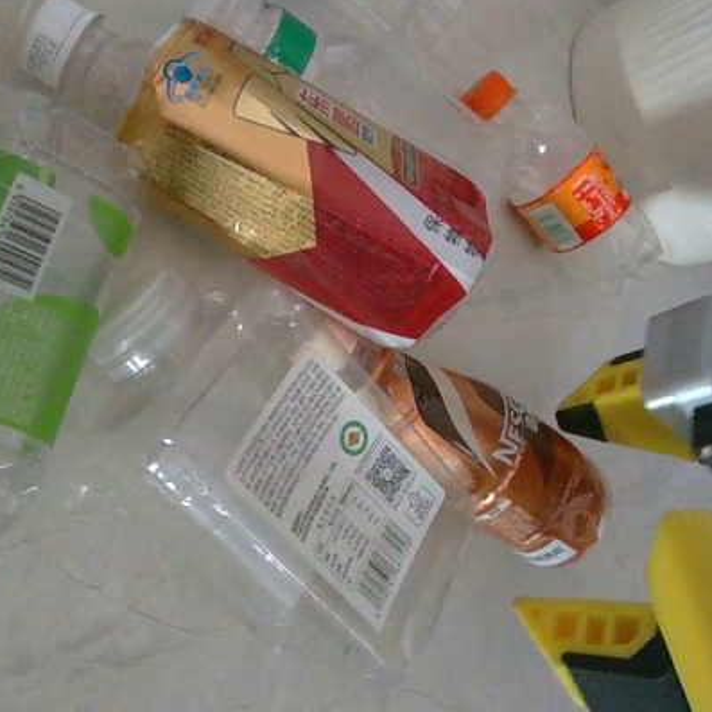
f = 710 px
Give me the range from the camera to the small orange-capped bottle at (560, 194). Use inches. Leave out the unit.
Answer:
16.0
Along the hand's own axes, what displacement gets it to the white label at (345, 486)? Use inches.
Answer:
0.8 to the right, 4.0 down, 4.9 forward
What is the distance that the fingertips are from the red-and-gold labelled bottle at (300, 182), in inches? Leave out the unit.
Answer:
6.4
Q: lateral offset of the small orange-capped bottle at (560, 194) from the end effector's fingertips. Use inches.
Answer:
6.2 to the right
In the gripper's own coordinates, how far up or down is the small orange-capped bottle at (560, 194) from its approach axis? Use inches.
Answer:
2.4 down
